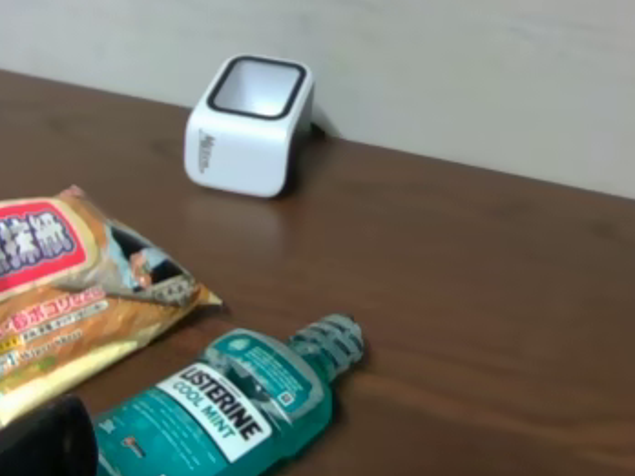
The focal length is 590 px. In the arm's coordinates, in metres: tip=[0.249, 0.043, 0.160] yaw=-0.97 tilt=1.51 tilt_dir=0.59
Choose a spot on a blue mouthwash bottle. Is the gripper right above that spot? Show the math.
Blue mouthwash bottle: pixel (197, 434)
Going straight down, the gripper lands: below the picture
Gap right in the picture ≈ -0.060 m
Gap up in the picture ≈ 0.103 m
Picture right, in the arm's axes = (cos(yaw), sin(yaw)) = (cos(-0.97), sin(-0.97)) = (0.565, -0.825)
Picture up, in the arm's axes = (-sin(yaw), cos(yaw)) = (0.825, 0.565)
Move = gap right × picture right + gap up × picture up = -0.060 × (0.565, -0.825) + 0.103 × (0.825, 0.565) = (0.051, 0.108) m
Goal = tip + move = (0.249, 0.043) + (0.051, 0.108) = (0.300, 0.151) m
Length of the move = √(0.051² + 0.108²) = 0.119 m
Lined up (within 0.02 m)? 0.119 ≥ 0.02, so no
